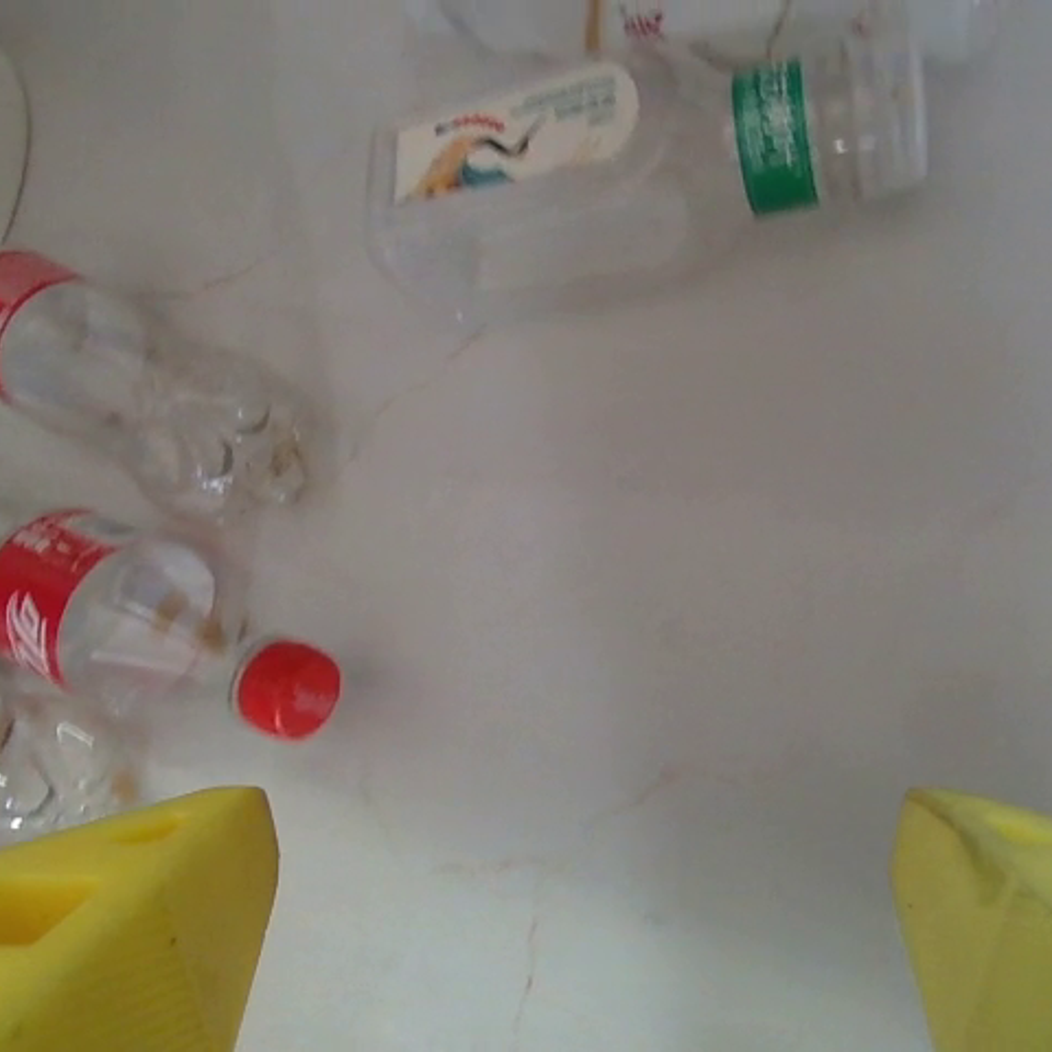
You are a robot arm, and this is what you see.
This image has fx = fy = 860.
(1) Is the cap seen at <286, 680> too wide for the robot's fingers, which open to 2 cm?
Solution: Yes
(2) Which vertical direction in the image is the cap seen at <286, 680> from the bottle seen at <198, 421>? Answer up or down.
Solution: Down
